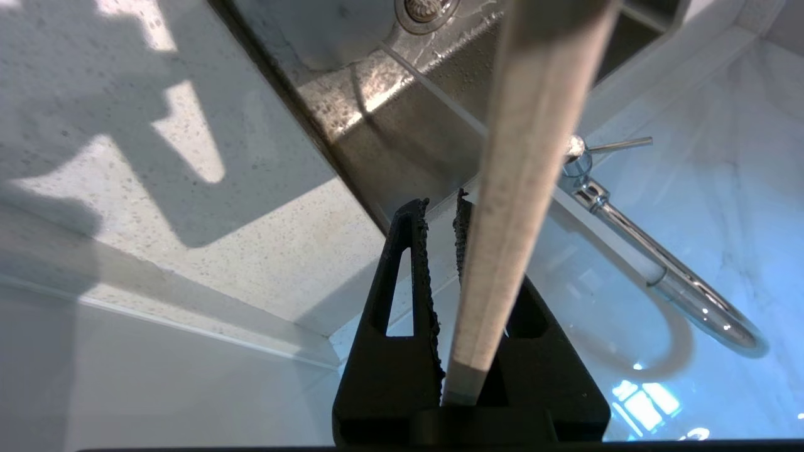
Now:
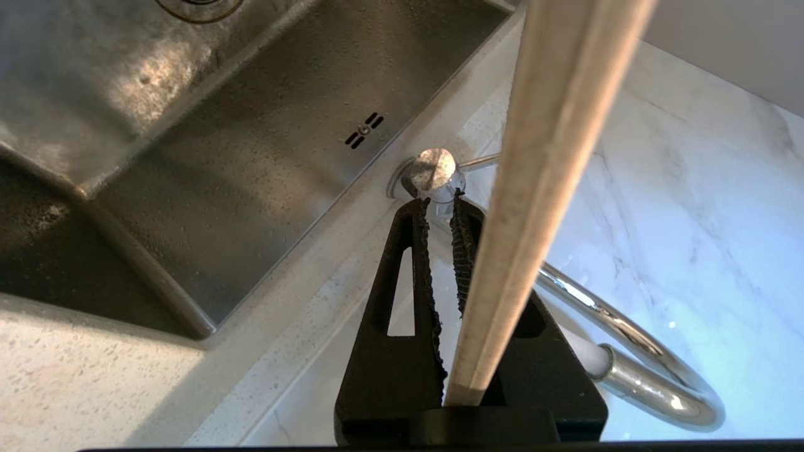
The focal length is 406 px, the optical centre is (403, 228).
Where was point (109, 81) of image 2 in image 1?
[361, 69]
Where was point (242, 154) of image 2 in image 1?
[429, 126]
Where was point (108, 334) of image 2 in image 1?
[361, 206]
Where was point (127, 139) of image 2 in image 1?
[360, 108]
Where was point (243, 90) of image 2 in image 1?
[436, 82]
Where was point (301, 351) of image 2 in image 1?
[444, 272]
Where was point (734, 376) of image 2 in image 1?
out of view
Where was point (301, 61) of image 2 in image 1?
[480, 64]
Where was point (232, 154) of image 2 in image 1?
[423, 125]
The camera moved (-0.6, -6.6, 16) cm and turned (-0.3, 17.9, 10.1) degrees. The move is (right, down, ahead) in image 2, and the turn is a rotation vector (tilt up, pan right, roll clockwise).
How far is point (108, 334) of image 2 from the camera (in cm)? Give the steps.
Same point in image 1: (361, 206)
Lens distortion: small
Corrected for the turn = (361, 206) rotated by (0.3, -17.9, -10.1) degrees = (221, 222)
Parallax in x = 221 − 108 = 113 px
Pixels from centre = 221 − 403 = -182 px
Depth = (focal length × move right − pixels from centre × move ahead) ÷ parallax = (406 × (-0.6) − (-182) × 16) ÷ 113 = (-243.6 − (-2912)) ÷ 113 = 2668.4 ÷ 113 = 23.6 cm
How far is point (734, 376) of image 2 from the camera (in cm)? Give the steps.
Same point in image 1: out of view, so can't triangulate
Estimated depth ≈ 41.7 cm
